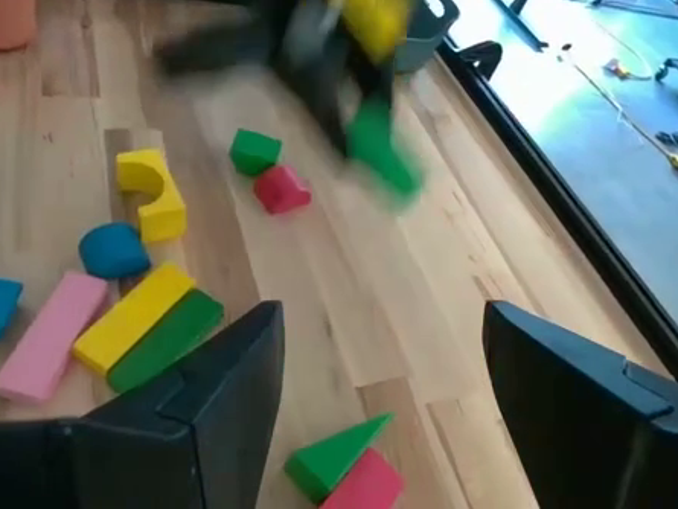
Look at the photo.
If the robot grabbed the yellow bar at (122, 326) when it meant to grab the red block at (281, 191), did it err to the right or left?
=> left
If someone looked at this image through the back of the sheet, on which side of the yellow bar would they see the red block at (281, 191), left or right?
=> left
